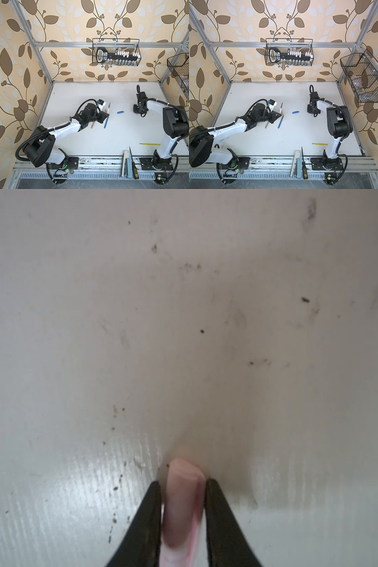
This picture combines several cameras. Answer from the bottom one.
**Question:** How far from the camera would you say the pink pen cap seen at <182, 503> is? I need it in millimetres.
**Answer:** In this image, the depth of the pink pen cap seen at <182, 503> is roughly 92 millimetres.

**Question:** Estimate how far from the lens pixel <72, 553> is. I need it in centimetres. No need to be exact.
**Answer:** In this image, the depth of pixel <72, 553> is roughly 10 centimetres.

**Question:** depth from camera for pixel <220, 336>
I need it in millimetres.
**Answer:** From the lens, pixel <220, 336> is about 86 millimetres away.

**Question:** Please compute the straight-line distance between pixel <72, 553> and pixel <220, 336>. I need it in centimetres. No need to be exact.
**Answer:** A straight line from pixel <72, 553> to pixel <220, 336> would be 12 centimetres long.

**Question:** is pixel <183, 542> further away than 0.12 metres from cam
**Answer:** No

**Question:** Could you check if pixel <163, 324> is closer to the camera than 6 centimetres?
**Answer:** No

